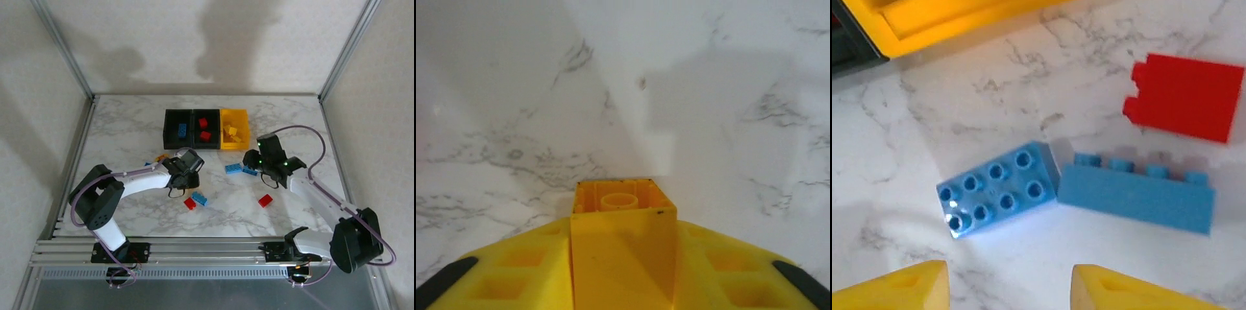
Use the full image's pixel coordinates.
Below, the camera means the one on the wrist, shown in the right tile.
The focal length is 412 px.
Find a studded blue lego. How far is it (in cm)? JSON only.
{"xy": [998, 203], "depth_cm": 20.6}
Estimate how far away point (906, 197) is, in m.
0.258
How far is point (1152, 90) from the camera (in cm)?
17.3
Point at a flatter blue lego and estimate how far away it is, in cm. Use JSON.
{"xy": [1139, 193], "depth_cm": 17.1}
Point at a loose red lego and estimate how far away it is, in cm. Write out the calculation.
Location: (1188, 96)
Edges: (1134, 84), (1237, 106)
Apparent size = √((1237 - 1134)² + (106 - 84)²) = 105 px
True size ≈ 4.1 cm
Depth = focal length × true size / apparent size = 412 × 4.1 / 105 = 16.1 cm
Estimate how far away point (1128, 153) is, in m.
0.205
